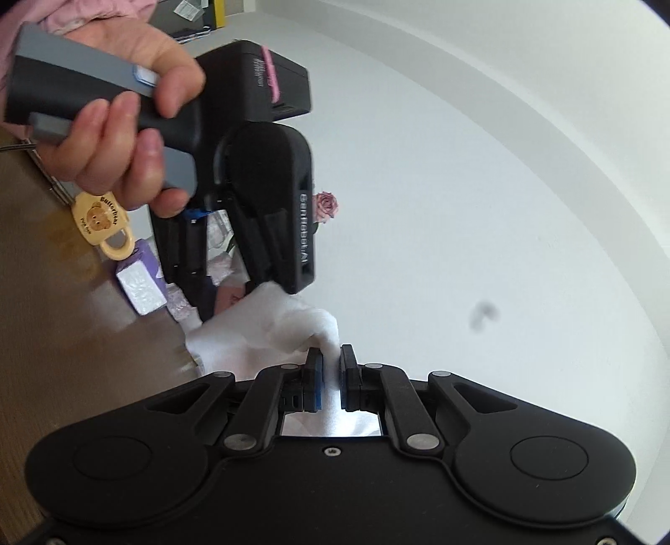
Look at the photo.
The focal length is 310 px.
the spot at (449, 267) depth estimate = 101.7cm.
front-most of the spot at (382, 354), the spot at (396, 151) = The spot at (382, 354).
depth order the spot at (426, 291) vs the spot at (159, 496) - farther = The spot at (426, 291).
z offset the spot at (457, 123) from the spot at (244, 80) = 134.2cm.
